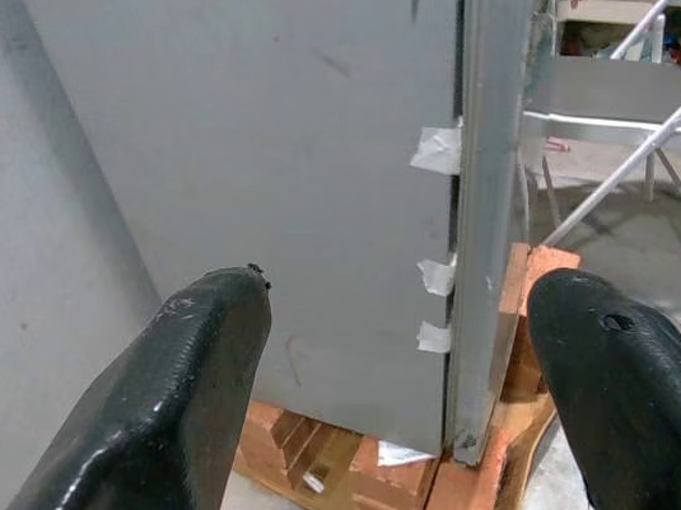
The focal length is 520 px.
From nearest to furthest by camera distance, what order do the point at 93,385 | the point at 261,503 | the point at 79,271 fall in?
1. the point at 93,385
2. the point at 79,271
3. the point at 261,503

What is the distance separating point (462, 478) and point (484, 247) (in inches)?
19.94

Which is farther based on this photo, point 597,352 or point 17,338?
point 17,338

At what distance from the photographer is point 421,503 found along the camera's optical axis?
0.728 metres

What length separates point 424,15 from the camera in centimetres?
31.9

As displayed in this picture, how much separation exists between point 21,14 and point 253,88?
267 mm

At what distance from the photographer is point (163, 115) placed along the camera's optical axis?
1.551 feet

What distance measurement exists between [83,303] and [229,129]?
1.329ft

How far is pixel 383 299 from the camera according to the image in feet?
1.632

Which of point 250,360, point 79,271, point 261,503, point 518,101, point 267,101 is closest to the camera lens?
point 250,360

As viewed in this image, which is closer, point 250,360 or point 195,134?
point 250,360

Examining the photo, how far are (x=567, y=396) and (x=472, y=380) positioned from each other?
47.0 cm

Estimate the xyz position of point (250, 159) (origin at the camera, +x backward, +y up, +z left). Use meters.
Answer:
(-0.461, 0.084, 0.079)

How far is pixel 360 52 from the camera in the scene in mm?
353

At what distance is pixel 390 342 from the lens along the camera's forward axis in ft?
1.761

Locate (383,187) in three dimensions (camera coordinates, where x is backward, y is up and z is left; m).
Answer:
(-0.417, 0.054, -0.035)

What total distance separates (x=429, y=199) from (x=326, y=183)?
9.0cm

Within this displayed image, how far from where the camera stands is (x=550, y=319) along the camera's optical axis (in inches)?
3.70

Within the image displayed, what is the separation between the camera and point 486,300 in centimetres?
45.4

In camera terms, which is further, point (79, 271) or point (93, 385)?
point (79, 271)

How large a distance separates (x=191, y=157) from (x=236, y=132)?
0.221 feet

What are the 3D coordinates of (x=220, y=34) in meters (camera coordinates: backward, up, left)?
(-0.392, 0.165, 0.089)

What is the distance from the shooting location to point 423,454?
0.658 metres
